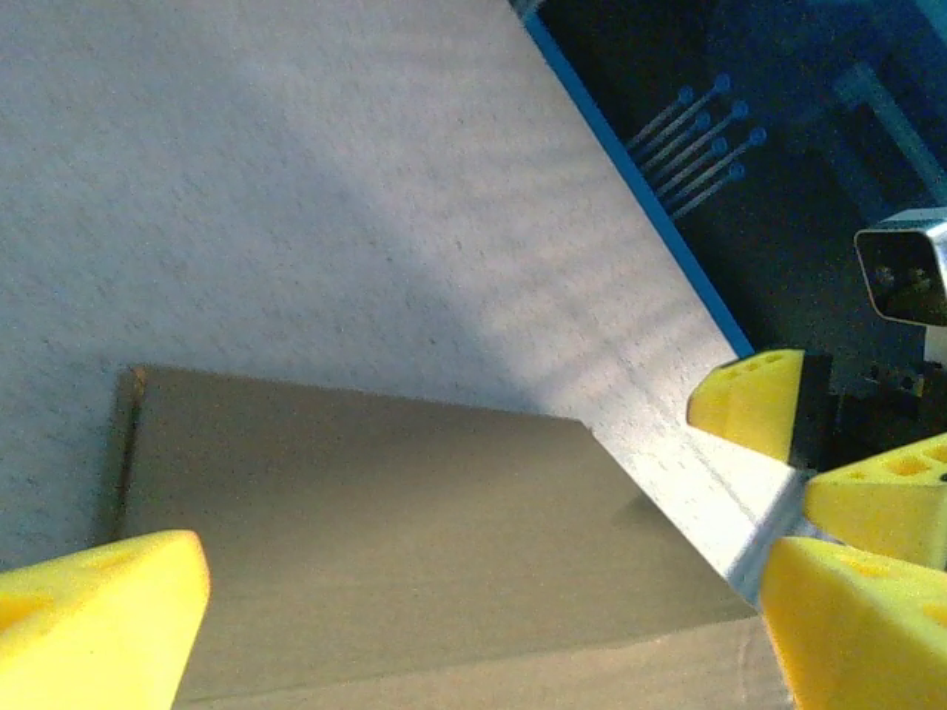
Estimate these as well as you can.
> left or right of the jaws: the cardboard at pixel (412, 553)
From what I can see, left.
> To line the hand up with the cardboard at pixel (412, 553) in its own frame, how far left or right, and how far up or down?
Shift 0.026 m left and 0.091 m down.
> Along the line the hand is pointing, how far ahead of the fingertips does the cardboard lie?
Something like 0.089 m.
